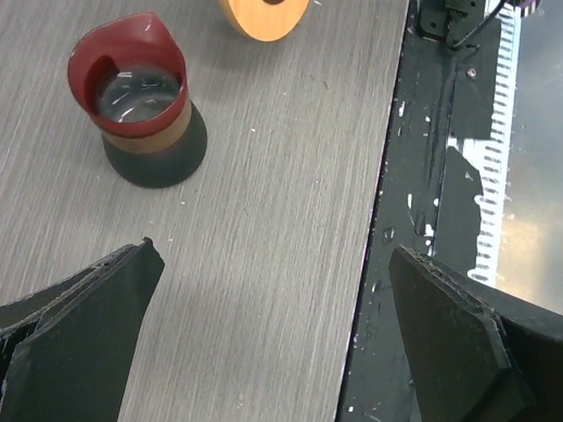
Could you estimate how far the spot at (304, 276) is from the camera? I need it in inches.
The spot at (304, 276) is at a depth of 15.2 in.
How far is the spot at (247, 27) from me, looking through this camera? I need it in inches.
The distance between the lens and the spot at (247, 27) is 13.0 in.
What's the distance from my viewpoint to the spot at (427, 380)? I need it in inches.
From the viewpoint of this photo, the spot at (427, 380) is 4.6 in away.
i need the depth for the spot at (471, 195)
I need it in inches.
In this image, the depth of the spot at (471, 195) is roughly 16.5 in.
Who is nearer to the camera, the spot at (130, 155) or the spot at (350, 307)?
In this photo, of the spot at (130, 155) and the spot at (350, 307), the one closer to the camera is the spot at (130, 155).
Need depth of the spot at (46, 129) from the camera. I need it in inches.
Looking through the camera, the spot at (46, 129) is about 14.9 in away.
Say how far the spot at (471, 195) is from the spot at (304, 276). I need it in inches.
The 3D distance between the spot at (471, 195) and the spot at (304, 276) comes to 7.3 in.
